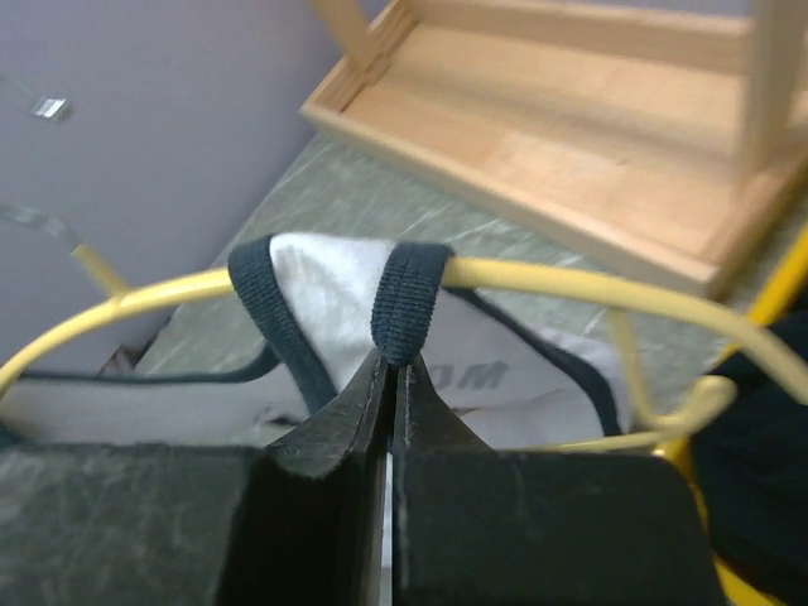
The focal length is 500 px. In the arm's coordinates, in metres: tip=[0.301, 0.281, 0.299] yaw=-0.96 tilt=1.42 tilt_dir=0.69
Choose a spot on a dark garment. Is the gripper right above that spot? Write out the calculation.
Dark garment: at (750, 455)
Going straight down, the gripper lands at: (588, 497)
Offset right in the image ≈ 0.103 m
Offset up in the image ≈ 0.002 m
Image right, in the arm's axes = (cos(yaw), sin(yaw)) = (cos(-0.96), sin(-0.96)) = (0.574, -0.819)
Image up, in the arm's axes = (-sin(yaw), cos(yaw)) = (0.819, 0.574)
Move = offset right × image right + offset up × image up = 0.103 × (0.574, -0.819) + 0.002 × (0.819, 0.574) = (0.061, -0.083) m
Goal = tip + move = (0.301, 0.281) + (0.061, -0.083) = (0.362, 0.198) m
Length of the move = √(0.061² + (-0.083)²) = 0.103 m
Lined up (within 0.02 m)? 0.103 ≥ 0.02, so no
